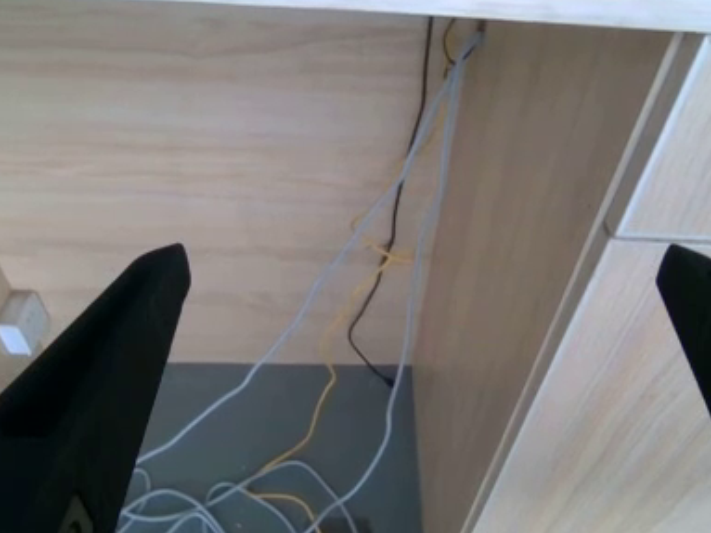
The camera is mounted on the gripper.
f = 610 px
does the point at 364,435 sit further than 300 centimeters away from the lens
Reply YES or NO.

NO.

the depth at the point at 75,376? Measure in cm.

9.4 centimeters.

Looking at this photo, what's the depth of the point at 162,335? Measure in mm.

121 millimeters.

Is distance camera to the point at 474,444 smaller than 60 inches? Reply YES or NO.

YES.

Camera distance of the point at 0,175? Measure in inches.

38.9 inches.

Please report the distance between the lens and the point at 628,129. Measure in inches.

13.5 inches.

